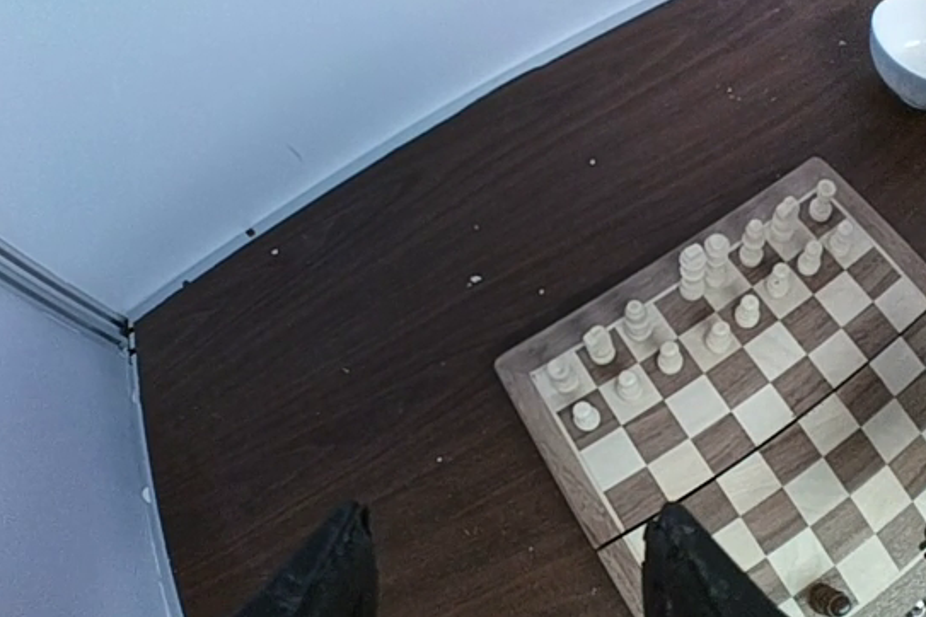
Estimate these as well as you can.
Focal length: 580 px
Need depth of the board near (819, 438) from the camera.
approximately 294 mm
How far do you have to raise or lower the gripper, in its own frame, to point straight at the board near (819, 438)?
146 mm down
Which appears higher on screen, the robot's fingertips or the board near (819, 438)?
the board near (819, 438)
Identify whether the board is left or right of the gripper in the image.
right
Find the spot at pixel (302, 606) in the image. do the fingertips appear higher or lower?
higher
